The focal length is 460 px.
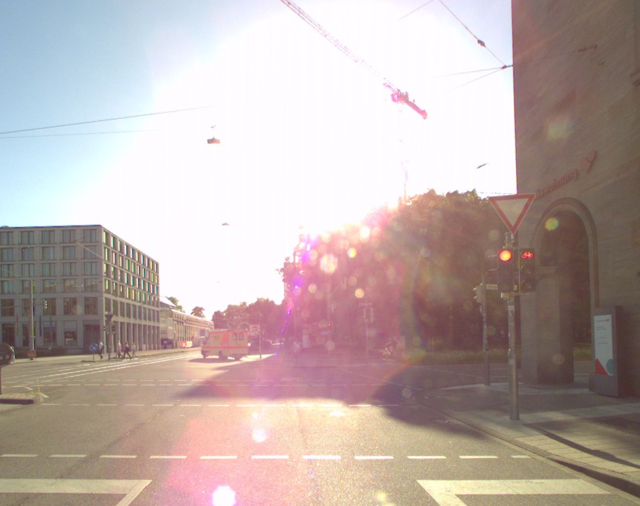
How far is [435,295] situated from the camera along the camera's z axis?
52.8 meters

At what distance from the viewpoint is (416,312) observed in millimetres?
43792

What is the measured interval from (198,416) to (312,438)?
3.09 m

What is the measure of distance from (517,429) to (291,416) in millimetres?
4187

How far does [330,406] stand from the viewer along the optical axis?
10.7 m

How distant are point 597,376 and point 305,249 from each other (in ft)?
137

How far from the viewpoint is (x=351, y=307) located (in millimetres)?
44704

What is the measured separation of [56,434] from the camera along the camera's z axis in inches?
274

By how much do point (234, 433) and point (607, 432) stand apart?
5.82 metres

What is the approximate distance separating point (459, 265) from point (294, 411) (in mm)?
36770

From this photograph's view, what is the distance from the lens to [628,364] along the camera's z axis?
1035 cm

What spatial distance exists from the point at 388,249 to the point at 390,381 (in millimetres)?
32948

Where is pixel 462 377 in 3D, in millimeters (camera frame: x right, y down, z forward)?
(5528, 4796, 18008)

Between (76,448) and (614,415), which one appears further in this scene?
(614,415)

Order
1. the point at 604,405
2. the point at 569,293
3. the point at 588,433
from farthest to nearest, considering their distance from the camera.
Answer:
the point at 569,293, the point at 604,405, the point at 588,433

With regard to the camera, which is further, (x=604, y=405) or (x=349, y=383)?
(x=349, y=383)

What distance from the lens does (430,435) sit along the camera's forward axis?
7.45 m

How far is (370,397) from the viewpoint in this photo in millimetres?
12450

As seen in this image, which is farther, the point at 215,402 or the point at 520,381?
the point at 520,381

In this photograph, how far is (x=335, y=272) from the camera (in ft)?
148

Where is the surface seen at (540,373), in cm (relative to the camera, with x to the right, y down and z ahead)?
(644, 352, 1379)

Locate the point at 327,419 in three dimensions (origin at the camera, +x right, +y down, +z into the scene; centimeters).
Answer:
(15, 327, 884)

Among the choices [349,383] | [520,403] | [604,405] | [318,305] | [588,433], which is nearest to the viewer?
[588,433]
